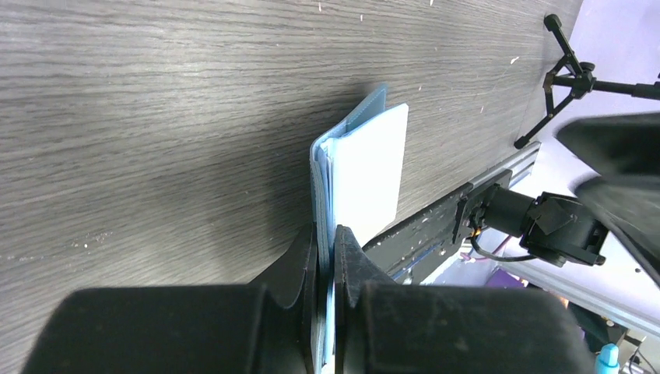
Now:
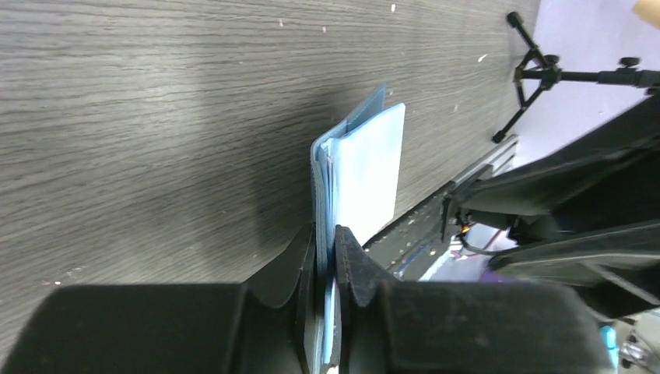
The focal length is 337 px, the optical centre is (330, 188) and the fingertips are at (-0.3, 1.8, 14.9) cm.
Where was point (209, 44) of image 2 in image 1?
[249, 23]
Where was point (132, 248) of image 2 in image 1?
[157, 219]
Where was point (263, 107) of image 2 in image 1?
[294, 92]
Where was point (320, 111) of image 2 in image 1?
[349, 100]
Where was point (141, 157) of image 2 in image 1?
[173, 130]
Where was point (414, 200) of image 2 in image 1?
[430, 198]
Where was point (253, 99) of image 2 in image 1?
[285, 82]
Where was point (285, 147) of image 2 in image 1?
[311, 133]
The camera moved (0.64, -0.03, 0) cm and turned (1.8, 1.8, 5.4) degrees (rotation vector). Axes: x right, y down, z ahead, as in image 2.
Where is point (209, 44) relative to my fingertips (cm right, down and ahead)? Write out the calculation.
In image 1: (249, 23)
Lens distortion: small
Corrected for the turn = (249, 23) rotated by (-1.8, -1.8, -5.4) degrees = (224, 43)
Disparity in x = 224 - 209 = 15 px
Pixels from centre = 224 - 330 = -106 px
Depth = (focal length * move right - pixels from centre * move ahead) / disparity = (337 * 0.64 - (-106) * 0) / 15 = (215.68 - 0) / 15 = 215.68 / 15 = 14.4 cm
Right of the camera = (x - centre x) * depth / focal length = (209 - 330) * 14.4 / 337 = -5.2 cm
Down from the camera = (y - centre y) * depth / focal length = (44 - 188) * 14.4 / 337 = -6.2 cm
Offset = (right, down, depth) - fingertips = (-5.2, -6.2, 14.4) - (-0.3, 1.8, 14.9) = (-4.9, -8.0, -0.5) cm
If I closed now, would that point be between the fingertips? no
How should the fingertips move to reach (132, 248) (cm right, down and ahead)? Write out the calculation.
In image 1: (157, 219)
Lens distortion: small
Corrected for the turn = (157, 219) rotated by (-1.8, -1.8, -5.4) degrees = (147, 247)
Disparity in x = 147 - 132 = 15 px
Pixels from centre = 147 - 330 = -183 px
Depth = (focal length * move right - pixels from centre * move ahead) / disparity = (337 * 0.64 - (-183) * 0) / 15 = (215.68 - 0) / 15 = 215.68 / 15 = 14.4 cm
Right of the camera = (x - centre x) * depth / focal length = (132 - 330) * 14.4 / 337 = -8.5 cm
Down from the camera = (y - centre y) * depth / focal length = (248 - 188) * 14.4 / 337 = 2.6 cm
Offset = (right, down, depth) - fingertips = (-8.5, 2.6, 14.4) - (-0.3, 1.8, 14.9) = (-8.2, 0.8, -0.5) cm
If I closed now, would that point be between the fingertips? no
